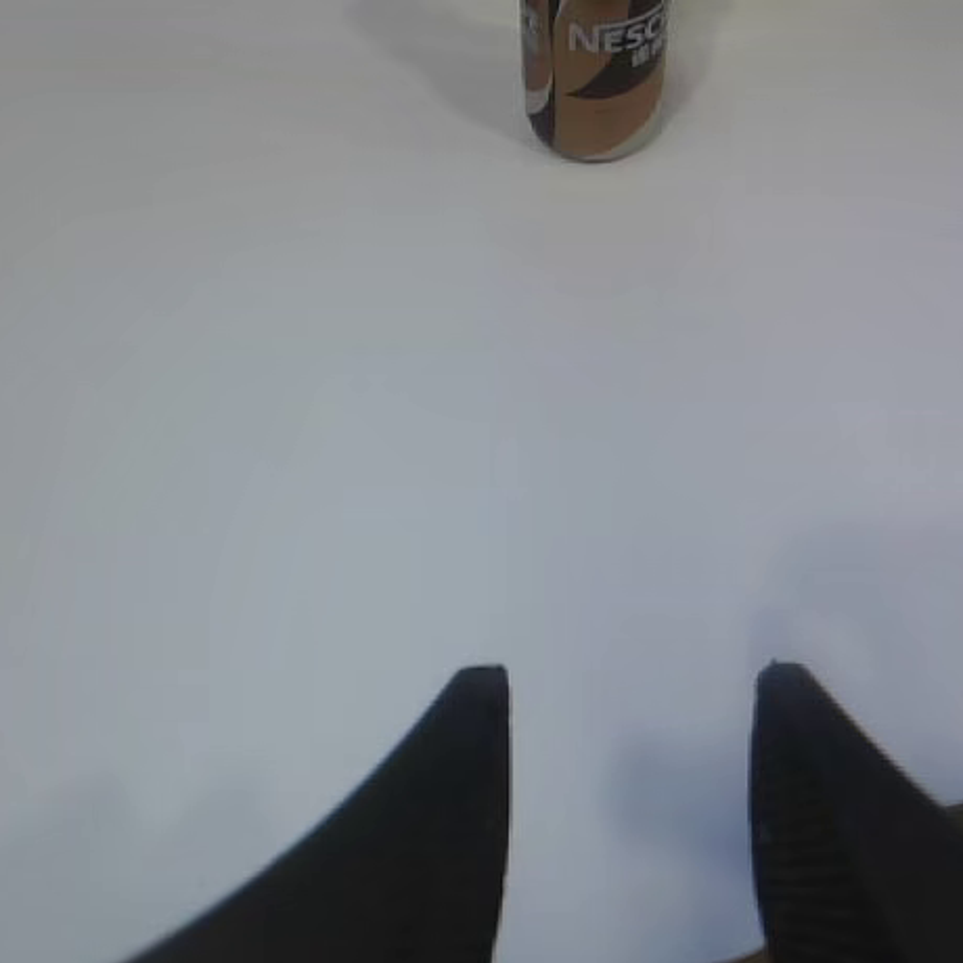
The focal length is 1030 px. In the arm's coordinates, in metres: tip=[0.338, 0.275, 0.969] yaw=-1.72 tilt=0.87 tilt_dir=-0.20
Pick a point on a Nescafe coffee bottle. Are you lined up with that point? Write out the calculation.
Nescafe coffee bottle: pixel (591, 51)
Spot straight below the gripper: (574, 921)
Offset right in the image ≈ -0.004 m
Offset up in the image ≈ 0.306 m
Image right, in the arm's axes = (cos(yaw), sin(yaw)) = (cos(-1.72), sin(-1.72)) = (-0.149, -0.989)
Image up, in the arm's axes = (-sin(yaw), cos(yaw)) = (0.989, -0.149)
Move = offset right * image right + offset up * image up = -0.004 * (-0.149, -0.989) + 0.306 * (0.989, -0.149) = (0.303, -0.042) m
New position = tip + move = (0.338, 0.275) + (0.303, -0.042) = (0.641, 0.233) m
Distance to move = sqrt(0.303^2 + (-0.042)^2) = 0.306 m
Lined up (within 0.02 m)? 0.306 >= 0.02, so no
